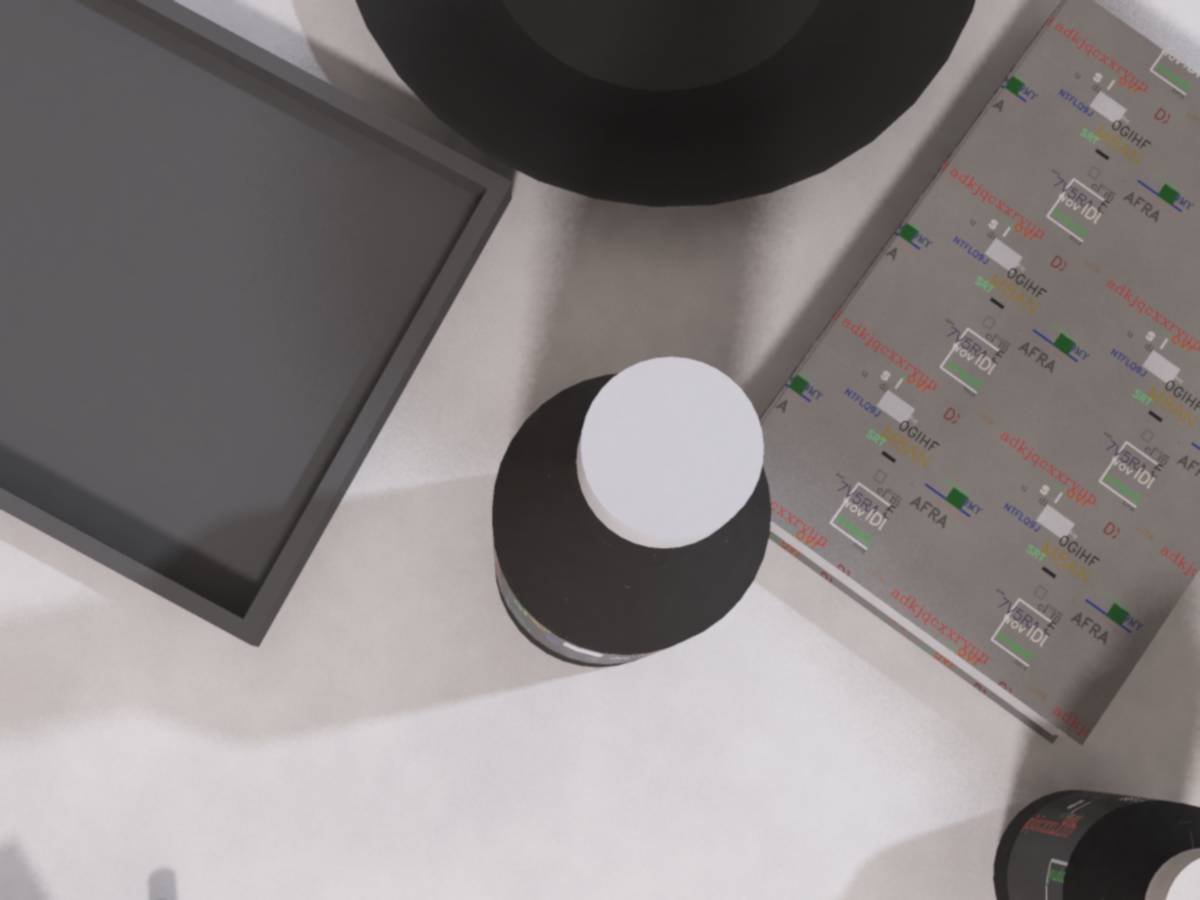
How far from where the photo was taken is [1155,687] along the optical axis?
20.80 inches

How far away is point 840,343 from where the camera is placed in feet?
1.671

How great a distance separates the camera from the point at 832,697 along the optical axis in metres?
0.523

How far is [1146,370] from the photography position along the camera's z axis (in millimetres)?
513

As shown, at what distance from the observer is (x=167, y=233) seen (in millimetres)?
529

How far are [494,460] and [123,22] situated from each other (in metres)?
0.171

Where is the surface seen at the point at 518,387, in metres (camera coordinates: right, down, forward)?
(-0.024, -0.018, 0.531)

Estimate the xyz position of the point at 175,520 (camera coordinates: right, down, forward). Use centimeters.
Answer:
(-12.1, 2.0, 51.7)

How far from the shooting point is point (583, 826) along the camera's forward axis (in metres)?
0.514

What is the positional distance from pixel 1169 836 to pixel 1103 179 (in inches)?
7.51

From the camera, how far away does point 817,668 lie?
52.4 cm

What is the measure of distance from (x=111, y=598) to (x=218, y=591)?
31 millimetres

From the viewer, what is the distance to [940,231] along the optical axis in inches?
20.30

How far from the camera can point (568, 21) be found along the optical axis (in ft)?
1.784

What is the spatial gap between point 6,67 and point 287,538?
0.163 meters

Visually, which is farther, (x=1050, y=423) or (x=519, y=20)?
(x=519, y=20)

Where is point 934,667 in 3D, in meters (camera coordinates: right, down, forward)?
(0.097, 0.063, 0.526)

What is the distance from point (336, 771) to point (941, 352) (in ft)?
0.680

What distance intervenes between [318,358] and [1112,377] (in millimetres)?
227
